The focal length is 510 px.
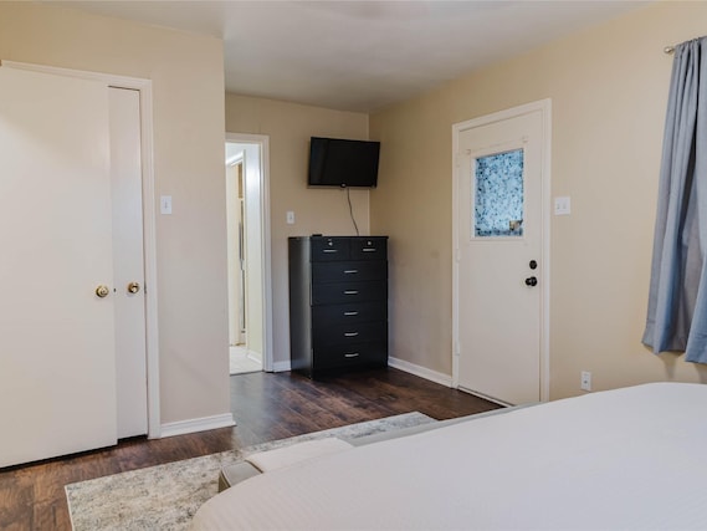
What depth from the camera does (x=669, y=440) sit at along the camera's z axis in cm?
126

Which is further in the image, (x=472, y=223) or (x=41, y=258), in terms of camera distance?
(x=472, y=223)

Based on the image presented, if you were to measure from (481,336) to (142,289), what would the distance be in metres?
2.30

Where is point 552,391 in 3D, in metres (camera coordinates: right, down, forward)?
(1.24, 0.78, 3.19)

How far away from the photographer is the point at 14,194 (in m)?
2.46

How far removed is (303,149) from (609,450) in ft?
12.7

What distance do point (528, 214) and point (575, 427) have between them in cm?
216

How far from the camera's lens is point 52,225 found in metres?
2.55

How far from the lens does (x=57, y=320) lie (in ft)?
8.47

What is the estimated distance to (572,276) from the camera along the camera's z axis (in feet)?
9.98

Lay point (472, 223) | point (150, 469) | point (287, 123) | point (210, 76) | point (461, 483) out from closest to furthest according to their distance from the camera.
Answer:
1. point (461, 483)
2. point (150, 469)
3. point (210, 76)
4. point (472, 223)
5. point (287, 123)

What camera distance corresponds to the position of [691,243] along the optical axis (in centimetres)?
239

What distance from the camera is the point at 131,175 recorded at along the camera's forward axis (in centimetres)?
284

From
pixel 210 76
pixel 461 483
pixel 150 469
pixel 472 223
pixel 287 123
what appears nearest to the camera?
pixel 461 483

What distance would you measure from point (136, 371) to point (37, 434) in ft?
1.79

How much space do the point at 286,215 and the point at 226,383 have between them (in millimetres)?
1855

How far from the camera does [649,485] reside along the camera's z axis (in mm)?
1025

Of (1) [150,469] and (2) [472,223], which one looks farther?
(2) [472,223]

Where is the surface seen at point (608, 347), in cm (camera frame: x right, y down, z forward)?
(142, 46, 286)

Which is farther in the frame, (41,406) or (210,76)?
(210,76)

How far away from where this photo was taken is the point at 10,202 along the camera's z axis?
8.03 feet

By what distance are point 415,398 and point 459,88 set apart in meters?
2.31

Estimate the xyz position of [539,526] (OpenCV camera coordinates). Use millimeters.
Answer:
(318, 446, 874)
